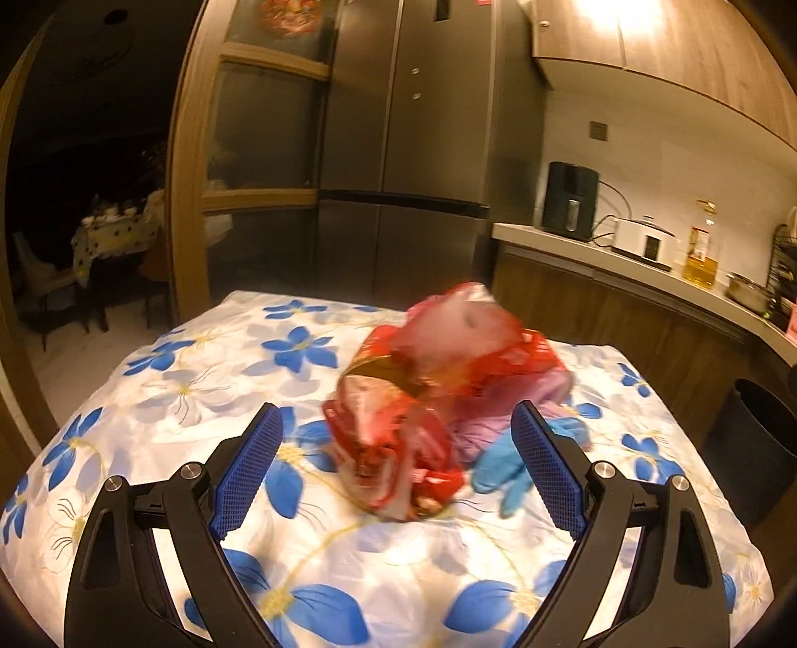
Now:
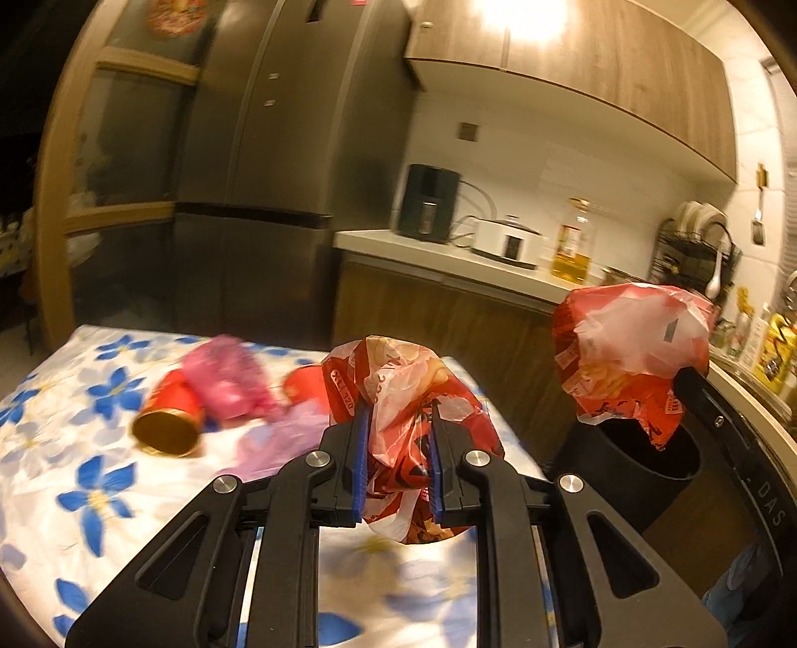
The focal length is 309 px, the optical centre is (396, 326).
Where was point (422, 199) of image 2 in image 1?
[566, 197]
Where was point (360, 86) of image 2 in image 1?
[503, 83]
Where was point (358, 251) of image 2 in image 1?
[516, 242]
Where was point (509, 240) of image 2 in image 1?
[648, 240]
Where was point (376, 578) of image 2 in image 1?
hidden
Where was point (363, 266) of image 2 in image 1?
[519, 258]
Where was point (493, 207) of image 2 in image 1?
[629, 208]
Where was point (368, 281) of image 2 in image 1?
[523, 273]
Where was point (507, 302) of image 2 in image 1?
[651, 300]
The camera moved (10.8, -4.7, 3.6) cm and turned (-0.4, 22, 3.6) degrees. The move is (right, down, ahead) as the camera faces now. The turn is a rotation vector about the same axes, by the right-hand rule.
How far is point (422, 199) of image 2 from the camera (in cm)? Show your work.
Same point in image 1: (566, 197)
Lens distortion: too large to triangulate
Depth ≈ 108.7 cm
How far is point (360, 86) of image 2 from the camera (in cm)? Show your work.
Same point in image 1: (503, 83)
Lens distortion: too large to triangulate
Depth ≈ 69.6 cm
